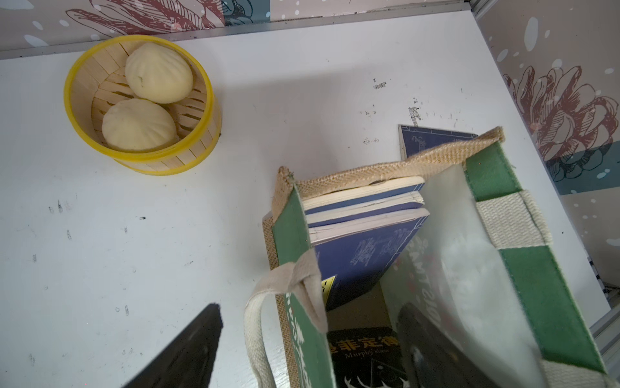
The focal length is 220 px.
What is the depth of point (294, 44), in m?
0.414
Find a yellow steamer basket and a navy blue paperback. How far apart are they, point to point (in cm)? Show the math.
Yellow steamer basket: at (95, 85), depth ≈ 29.1 cm
Navy blue paperback: at (356, 257), depth ≈ 23.2 cm
Difference across the image ≈ 39.1 cm
Depth difference = 29.1 - 23.2 = 5.9 cm
Distance = √(difference across the image² + depth difference²) = √(39.1² + 5.9²) = 39.5 cm
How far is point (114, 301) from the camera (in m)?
0.276
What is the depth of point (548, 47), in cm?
49.3
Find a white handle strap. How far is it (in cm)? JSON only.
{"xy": [295, 278], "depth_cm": 11.4}
